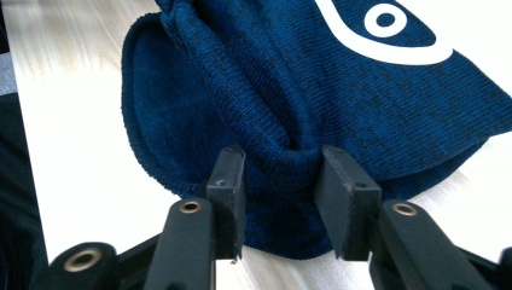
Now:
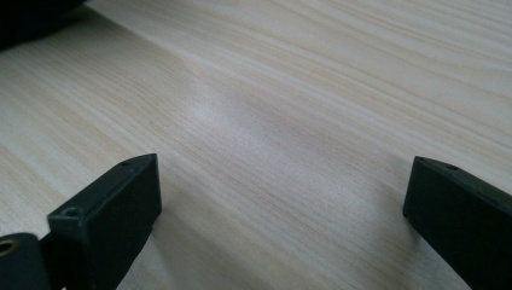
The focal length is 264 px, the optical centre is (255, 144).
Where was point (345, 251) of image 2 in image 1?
out of view
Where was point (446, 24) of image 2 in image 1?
out of view
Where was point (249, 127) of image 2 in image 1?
out of view
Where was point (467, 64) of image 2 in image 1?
out of view
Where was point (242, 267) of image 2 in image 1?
out of view
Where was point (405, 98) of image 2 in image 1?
out of view
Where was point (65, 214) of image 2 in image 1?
on the gripper
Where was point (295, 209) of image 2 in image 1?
out of view
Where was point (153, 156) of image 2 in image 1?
on the gripper
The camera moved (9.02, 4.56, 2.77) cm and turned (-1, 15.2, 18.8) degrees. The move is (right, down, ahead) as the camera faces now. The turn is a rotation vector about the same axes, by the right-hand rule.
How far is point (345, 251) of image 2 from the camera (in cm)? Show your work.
In image 1: out of view, so can't triangulate
Estimated depth ≈ 9.4 cm
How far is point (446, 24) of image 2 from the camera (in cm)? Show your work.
In image 1: out of view, so can't triangulate
Estimated depth ≈ 14.8 cm
